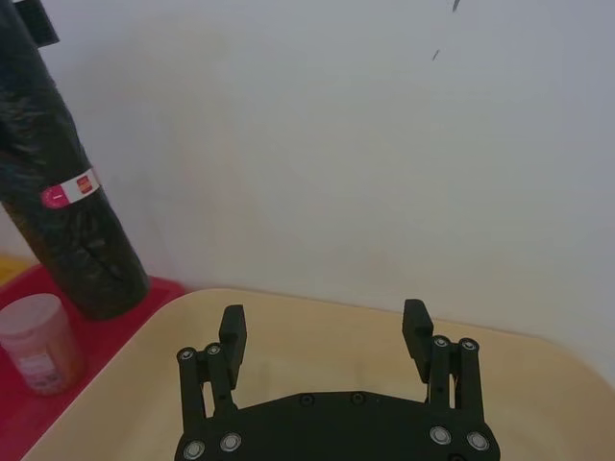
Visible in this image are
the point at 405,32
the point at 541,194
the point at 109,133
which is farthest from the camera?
the point at 109,133

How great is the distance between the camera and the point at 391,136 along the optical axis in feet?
0.854

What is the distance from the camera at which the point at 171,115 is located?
298mm

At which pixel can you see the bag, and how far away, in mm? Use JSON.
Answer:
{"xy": [62, 211], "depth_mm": 166}

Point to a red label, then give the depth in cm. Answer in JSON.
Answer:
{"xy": [68, 189], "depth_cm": 16.5}

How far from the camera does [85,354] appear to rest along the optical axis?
0.369m

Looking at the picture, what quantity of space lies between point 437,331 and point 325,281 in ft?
0.338

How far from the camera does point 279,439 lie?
0.101 meters

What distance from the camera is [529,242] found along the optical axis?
10.66 inches

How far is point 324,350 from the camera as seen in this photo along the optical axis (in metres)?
0.346

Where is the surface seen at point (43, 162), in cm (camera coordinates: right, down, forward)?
(-11.1, -2.8, 15.6)

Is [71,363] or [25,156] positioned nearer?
[25,156]

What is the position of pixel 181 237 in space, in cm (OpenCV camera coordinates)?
(-12.1, 0.7, 35.7)

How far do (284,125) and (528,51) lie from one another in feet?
0.520

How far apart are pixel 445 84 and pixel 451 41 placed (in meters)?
0.024

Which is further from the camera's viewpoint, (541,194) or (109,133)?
(109,133)

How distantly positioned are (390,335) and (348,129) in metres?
0.181

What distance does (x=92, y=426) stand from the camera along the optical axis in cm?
25.8

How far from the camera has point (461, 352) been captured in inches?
5.65
